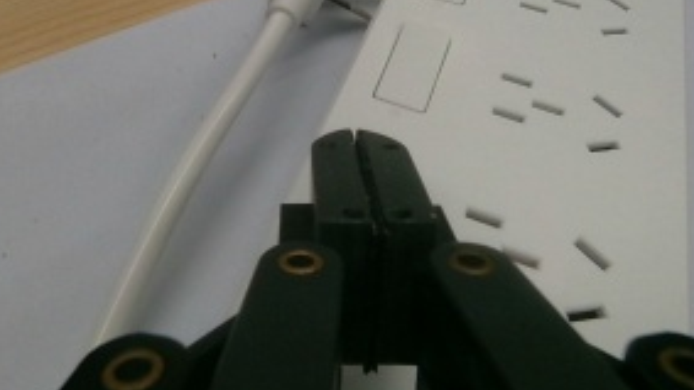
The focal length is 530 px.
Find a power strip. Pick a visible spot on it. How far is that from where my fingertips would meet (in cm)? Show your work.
Where the fingertips would meet: pixel (348, 177), depth ≈ 11.2 cm
Power strip: pixel (518, 74), depth ≈ 14.1 cm
Forward = object depth - fingertip depth = 14.1 - 11.2 = 2.9 cm
Right of the fingertips ≈ 4.8 cm
Down from the fingertips ≈ -2.6 cm
Distance = √(forward² + right² + down²) = √(2.9² + 4.8² + (-2.6)²) = 6.2 cm
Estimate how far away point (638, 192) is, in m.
0.121
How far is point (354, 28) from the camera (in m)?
0.187
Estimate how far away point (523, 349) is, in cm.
5.6
